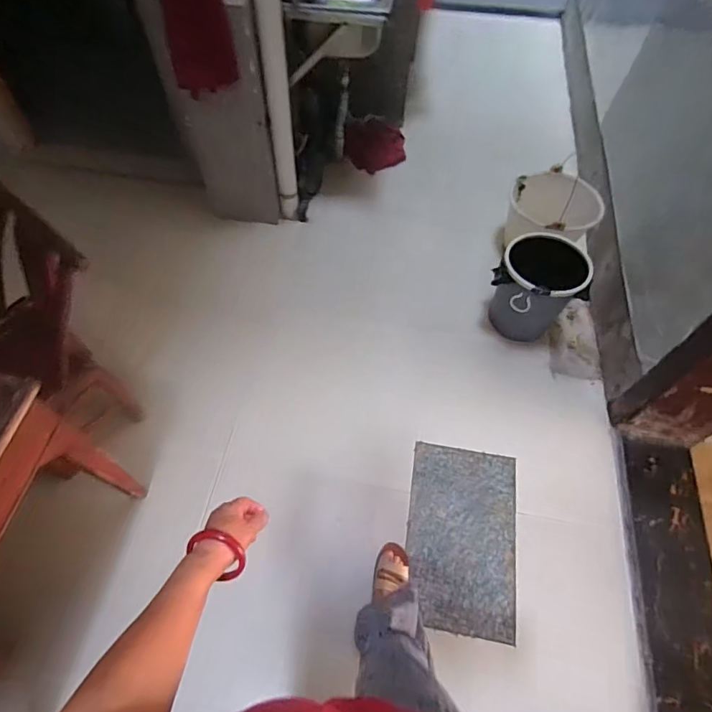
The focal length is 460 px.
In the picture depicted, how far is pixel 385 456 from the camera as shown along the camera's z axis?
1.445 m

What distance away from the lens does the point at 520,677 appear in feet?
3.878

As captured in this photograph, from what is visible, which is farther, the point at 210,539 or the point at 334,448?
the point at 334,448

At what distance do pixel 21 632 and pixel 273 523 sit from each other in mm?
646

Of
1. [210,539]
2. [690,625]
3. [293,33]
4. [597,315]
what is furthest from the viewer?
[597,315]

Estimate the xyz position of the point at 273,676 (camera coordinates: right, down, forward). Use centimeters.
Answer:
(-21.4, 82.6, 119.0)

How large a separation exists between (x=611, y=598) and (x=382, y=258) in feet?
5.464

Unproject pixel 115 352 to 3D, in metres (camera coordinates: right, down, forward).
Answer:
(-0.925, -0.013, 1.741)

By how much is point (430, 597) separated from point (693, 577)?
2.287 ft

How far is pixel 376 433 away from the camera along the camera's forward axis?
1522 mm

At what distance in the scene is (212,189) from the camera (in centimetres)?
174.9

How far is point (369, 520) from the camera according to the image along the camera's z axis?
1358 mm

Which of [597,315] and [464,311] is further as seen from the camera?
[464,311]

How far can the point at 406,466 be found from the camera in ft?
4.606

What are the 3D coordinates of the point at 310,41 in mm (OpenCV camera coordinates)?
(-139, -947, 1386)

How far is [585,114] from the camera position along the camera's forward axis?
223.9 cm

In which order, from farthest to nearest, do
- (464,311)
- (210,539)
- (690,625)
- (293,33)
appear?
(464,311) → (293,33) → (690,625) → (210,539)

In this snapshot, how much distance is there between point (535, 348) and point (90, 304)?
1913mm

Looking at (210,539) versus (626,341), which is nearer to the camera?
(210,539)

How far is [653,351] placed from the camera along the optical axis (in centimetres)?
130.9

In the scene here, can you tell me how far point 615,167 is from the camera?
1705 millimetres

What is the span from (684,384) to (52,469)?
64.32 inches

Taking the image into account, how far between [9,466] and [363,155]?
5.750 feet
